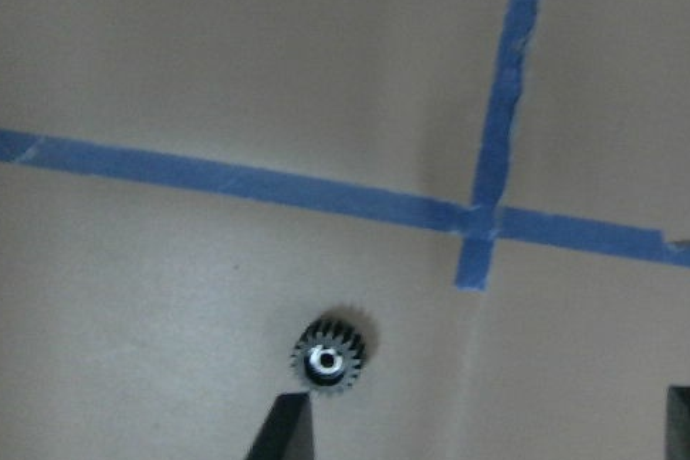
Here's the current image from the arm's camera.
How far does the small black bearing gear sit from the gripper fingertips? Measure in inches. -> 2.5
